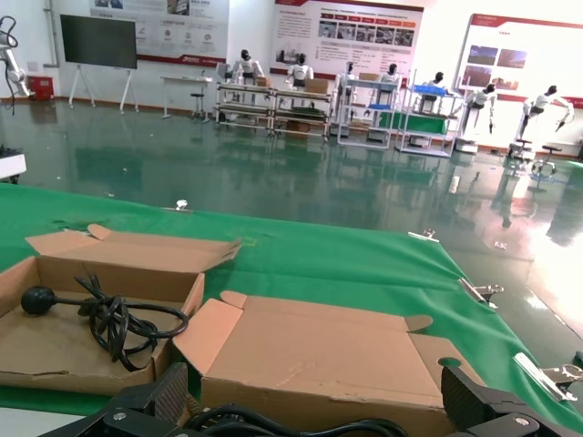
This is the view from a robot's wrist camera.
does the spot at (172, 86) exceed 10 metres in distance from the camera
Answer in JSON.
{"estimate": false}
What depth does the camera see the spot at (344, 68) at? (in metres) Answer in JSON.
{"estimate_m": 6.60}
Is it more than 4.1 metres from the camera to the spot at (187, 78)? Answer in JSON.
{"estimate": true}
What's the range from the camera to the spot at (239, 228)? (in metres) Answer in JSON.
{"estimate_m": 0.82}
